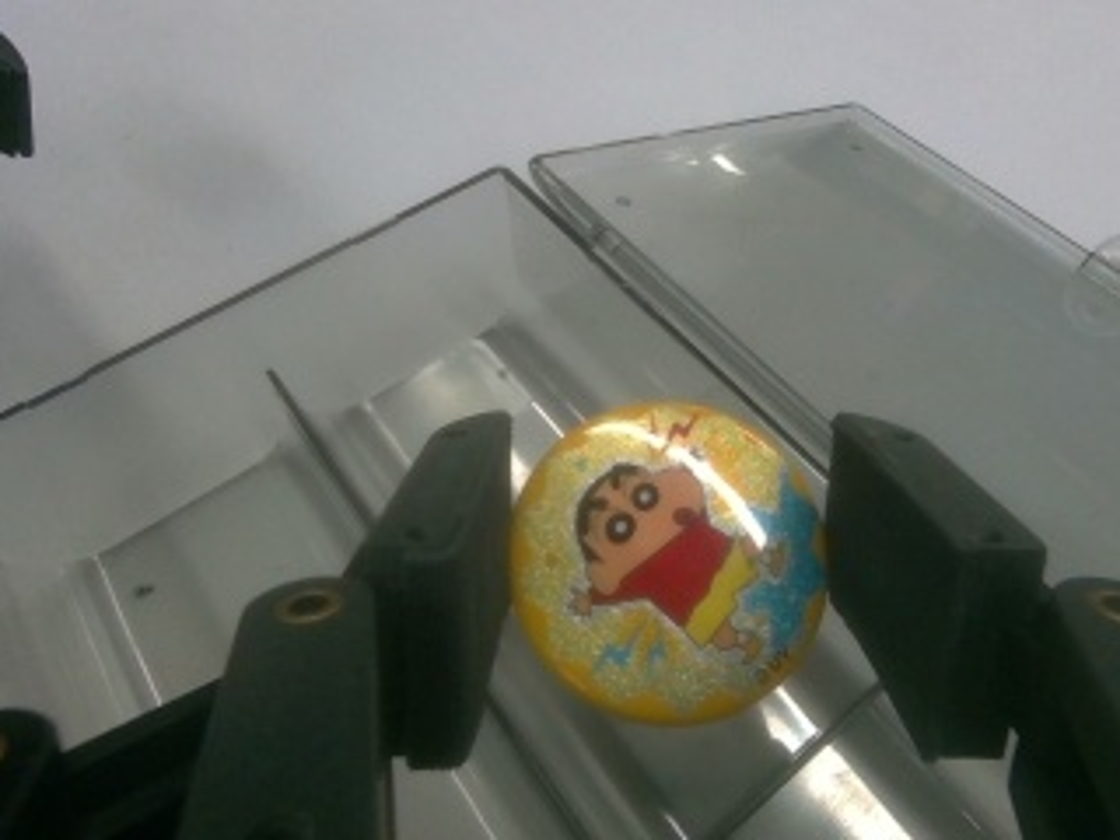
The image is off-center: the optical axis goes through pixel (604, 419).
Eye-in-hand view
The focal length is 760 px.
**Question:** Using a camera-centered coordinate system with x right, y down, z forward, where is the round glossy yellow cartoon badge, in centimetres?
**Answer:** 0.7, 1.8, 8.6

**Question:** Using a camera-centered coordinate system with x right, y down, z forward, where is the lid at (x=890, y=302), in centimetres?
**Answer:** 7.4, -3.0, 19.6

